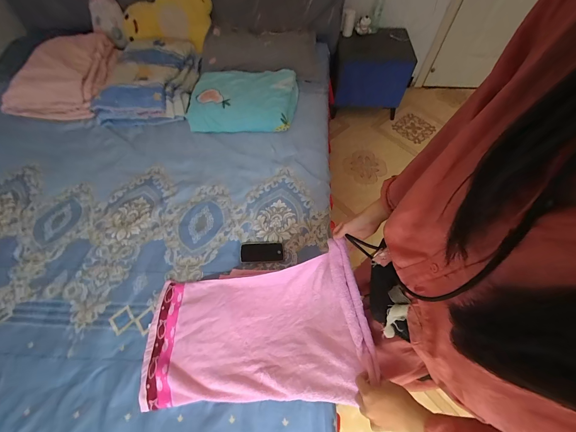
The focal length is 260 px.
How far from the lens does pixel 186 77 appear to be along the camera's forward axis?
161.7 cm

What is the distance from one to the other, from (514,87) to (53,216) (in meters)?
1.550

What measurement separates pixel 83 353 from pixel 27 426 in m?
0.203

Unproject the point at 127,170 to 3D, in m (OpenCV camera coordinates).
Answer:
(-0.811, -0.231, 1.305)

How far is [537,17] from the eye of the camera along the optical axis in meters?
0.211

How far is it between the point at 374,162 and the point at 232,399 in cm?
175.5

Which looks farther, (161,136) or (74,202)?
(161,136)

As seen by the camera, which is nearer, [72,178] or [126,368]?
[126,368]

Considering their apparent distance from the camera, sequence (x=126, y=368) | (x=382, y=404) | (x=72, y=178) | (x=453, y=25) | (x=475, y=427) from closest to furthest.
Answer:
(x=475, y=427) < (x=382, y=404) < (x=126, y=368) < (x=72, y=178) < (x=453, y=25)

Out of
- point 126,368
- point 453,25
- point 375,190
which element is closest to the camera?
point 126,368

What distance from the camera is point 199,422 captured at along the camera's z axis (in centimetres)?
73.7

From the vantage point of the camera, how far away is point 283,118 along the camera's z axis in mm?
1355

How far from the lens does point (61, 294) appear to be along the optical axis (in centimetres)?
96.0

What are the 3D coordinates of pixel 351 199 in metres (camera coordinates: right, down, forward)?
(0.444, -0.118, 1.791)

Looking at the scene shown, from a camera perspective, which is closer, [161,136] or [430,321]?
[430,321]

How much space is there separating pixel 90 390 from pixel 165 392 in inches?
9.90

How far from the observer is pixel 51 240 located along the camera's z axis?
3.574 ft

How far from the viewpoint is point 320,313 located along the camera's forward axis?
724mm

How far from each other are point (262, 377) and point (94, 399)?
52.2 cm

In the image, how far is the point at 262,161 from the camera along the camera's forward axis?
1264 mm

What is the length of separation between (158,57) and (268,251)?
1787 millimetres

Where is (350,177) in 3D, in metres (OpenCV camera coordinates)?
(0.458, -0.285, 1.884)

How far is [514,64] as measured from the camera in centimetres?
23.3
